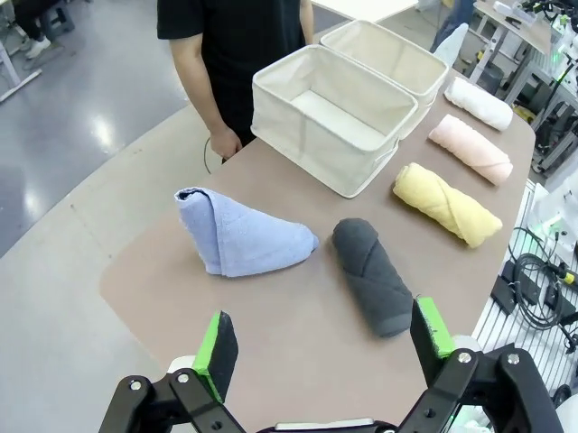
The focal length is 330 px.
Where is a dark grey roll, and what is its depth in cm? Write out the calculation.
Position in the image: (372, 275)
Edges: (348, 288), (393, 266)
Span in the image = √((393 - 348)² + (288 - 266)²) = 50 px
True span ≈ 8.1 cm
Depth = focal length × true span / span in the image = 330 × 8.1 / 50 = 53.5 cm
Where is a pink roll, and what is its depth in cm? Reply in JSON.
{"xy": [470, 149], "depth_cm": 68.2}
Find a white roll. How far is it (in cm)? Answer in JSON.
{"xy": [478, 101], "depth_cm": 78.0}
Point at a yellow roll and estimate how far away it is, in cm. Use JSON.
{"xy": [447, 203], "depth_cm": 58.4}
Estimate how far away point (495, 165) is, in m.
0.657
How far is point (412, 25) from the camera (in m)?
2.938
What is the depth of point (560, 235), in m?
0.787
